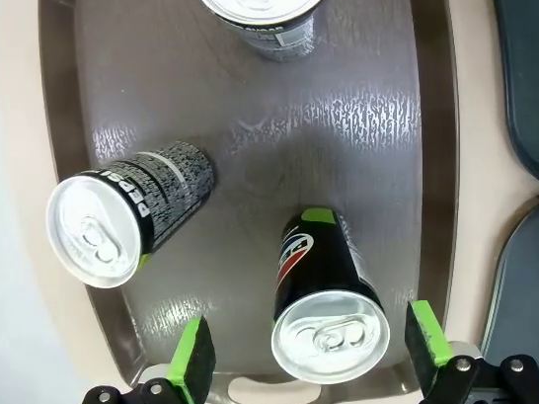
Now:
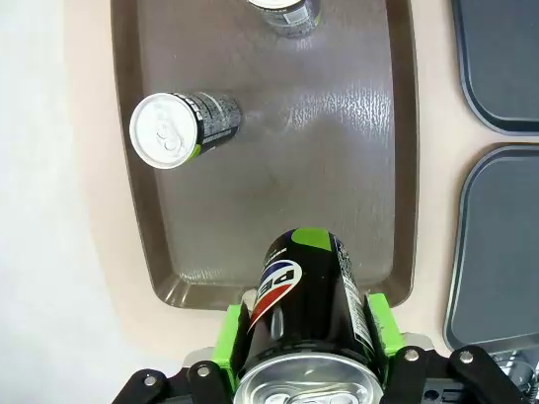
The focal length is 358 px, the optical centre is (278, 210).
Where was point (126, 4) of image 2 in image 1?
[60, 22]
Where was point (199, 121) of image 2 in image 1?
[145, 219]
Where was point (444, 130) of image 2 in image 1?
[483, 184]
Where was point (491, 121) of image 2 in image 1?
[538, 169]
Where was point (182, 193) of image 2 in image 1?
[144, 268]
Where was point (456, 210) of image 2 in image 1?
[489, 279]
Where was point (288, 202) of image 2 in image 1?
hidden
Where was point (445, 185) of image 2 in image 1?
[479, 250]
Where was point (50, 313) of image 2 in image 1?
[18, 379]
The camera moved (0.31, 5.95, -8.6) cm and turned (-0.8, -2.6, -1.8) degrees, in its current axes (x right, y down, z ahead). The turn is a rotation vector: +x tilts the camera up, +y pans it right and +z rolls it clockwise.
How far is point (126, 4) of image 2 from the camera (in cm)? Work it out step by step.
Same point in image 1: (60, 22)
Lens distortion: too large to triangulate
Depth ≈ 30.1 cm
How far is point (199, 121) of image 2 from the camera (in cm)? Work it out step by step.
Same point in image 1: (145, 219)
Lens distortion: too large to triangulate
Depth ≈ 23.0 cm
